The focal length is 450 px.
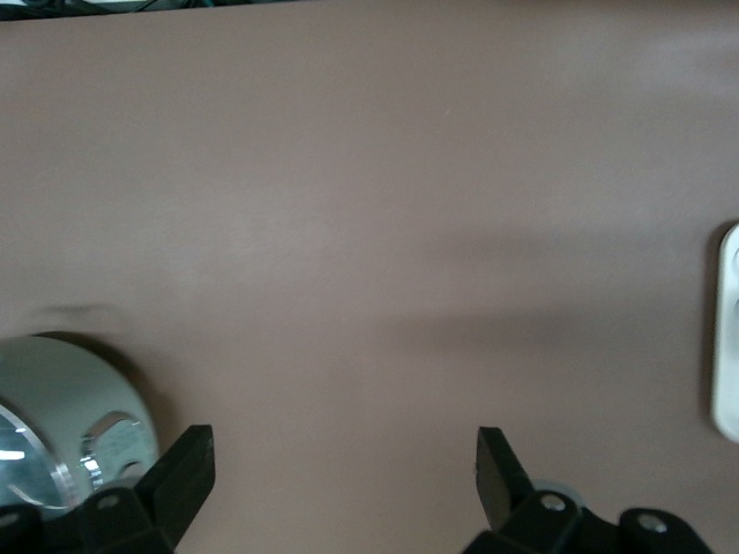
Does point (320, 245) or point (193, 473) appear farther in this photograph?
point (320, 245)

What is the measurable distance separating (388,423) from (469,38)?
39.1 centimetres

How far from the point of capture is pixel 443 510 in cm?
46.8

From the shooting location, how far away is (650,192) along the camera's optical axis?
43.5 centimetres

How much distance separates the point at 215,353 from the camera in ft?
1.52

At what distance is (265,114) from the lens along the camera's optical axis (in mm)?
443

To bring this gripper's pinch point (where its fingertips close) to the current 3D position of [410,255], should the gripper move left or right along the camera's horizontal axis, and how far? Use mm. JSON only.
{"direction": "right", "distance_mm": 48}

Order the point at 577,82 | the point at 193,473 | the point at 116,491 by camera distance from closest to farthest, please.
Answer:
the point at 116,491, the point at 193,473, the point at 577,82

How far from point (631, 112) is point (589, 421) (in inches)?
12.19

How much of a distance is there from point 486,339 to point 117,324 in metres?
0.38

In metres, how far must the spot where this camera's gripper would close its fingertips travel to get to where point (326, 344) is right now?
0.30

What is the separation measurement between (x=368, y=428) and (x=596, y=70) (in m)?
0.42

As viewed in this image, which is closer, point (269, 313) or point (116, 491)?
point (116, 491)

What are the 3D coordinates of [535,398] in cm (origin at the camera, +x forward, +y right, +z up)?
(45.5, 16.5, -11.9)

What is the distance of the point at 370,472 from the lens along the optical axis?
468 millimetres

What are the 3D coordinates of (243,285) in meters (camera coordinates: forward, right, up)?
(0.457, -0.133, -0.004)

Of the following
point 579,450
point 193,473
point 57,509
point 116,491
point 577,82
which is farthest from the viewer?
point 579,450

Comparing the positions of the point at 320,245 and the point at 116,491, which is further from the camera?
the point at 320,245

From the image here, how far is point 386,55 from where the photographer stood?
17.09 inches

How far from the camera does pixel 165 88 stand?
445 millimetres

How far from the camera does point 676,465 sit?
0.46m

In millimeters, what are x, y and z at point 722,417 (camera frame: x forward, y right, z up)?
(442, 348, -135)

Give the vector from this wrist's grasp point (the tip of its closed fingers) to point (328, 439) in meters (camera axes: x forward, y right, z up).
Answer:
(0.303, -0.036, -0.102)

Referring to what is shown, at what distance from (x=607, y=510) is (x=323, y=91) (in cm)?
51.7

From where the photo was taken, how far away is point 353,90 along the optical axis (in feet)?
1.44

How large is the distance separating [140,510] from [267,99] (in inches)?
16.37

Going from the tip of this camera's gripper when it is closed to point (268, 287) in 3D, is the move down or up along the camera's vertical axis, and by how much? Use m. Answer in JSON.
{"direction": "up", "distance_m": 0.056}
